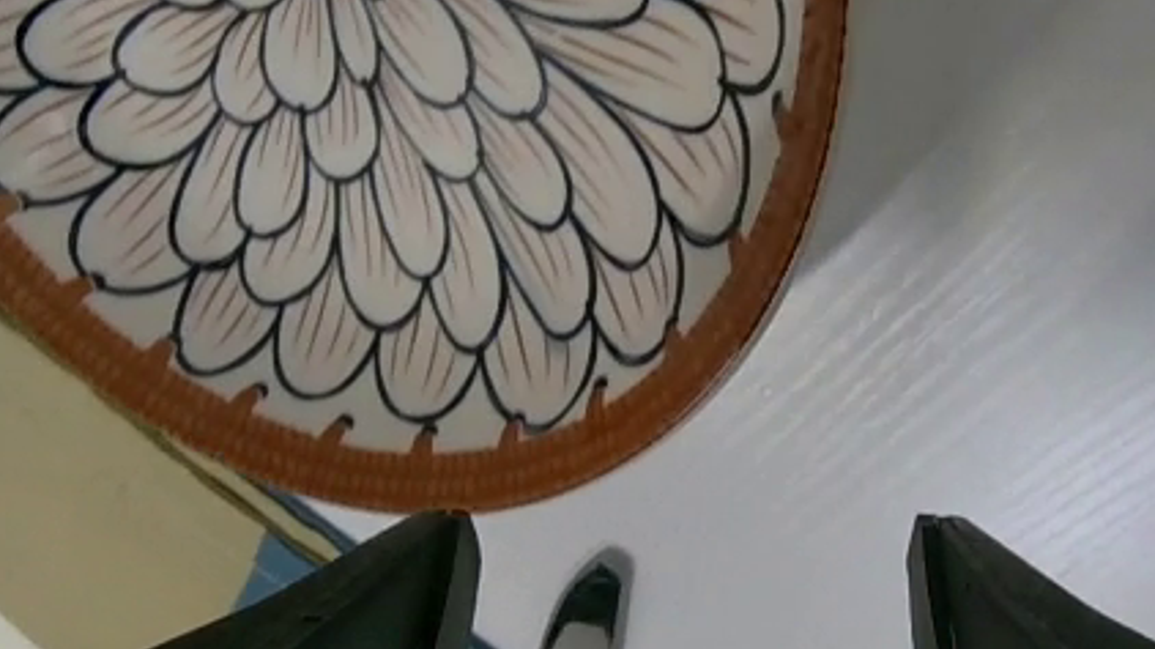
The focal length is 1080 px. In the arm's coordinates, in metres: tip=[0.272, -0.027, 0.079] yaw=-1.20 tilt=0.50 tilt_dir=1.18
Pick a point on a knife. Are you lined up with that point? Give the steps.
Knife: pixel (581, 647)
Where the gripper would land: (829, 341)
Gap right in the image ≈ -0.060 m
Gap up in the image ≈ -0.096 m
Image right, in the arm's axes = (cos(yaw), sin(yaw)) = (cos(-1.20), sin(-1.20)) = (0.362, -0.932)
Image up, in the arm's axes = (-sin(yaw), cos(yaw)) = (0.932, 0.362)
Move = gap right × image right + gap up × image up = -0.060 × (0.362, -0.932) + (-0.096) × (0.932, 0.362) = (-0.111, 0.021) m
Target = tip + move = (0.272, -0.027) + (-0.111, 0.021) = (0.161, -0.006) m
Distance to move = √((-0.111)² + 0.021²) = 0.113 m
Lined up (within 0.02 m)? 0.113 ≥ 0.02, so no
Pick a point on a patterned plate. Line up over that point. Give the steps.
Patterned plate: pixel (368, 99)
Where the gripper would land: (829, 341)
Gap right in the image ≈ -0.086 m
Gap up in the image ≈ 0.040 m
Image right, in the arm's axes = (cos(yaw), sin(yaw)) = (cos(-1.20), sin(-1.20)) = (0.362, -0.932)
Image up, in the arm's axes = (-sin(yaw), cos(yaw)) = (0.932, 0.362)
Move = gap right × image right + gap up × image up = -0.086 × (0.362, -0.932) + 0.040 × (0.932, 0.362) = (0.006, 0.095) m
Target = tip + move = (0.272, -0.027) + (0.006, 0.095) = (0.278, 0.068) m
Distance to move = √(0.006² + 0.095²) = 0.095 m
Lined up already (within 0.02 m)? 0.095 ≥ 0.02, so no
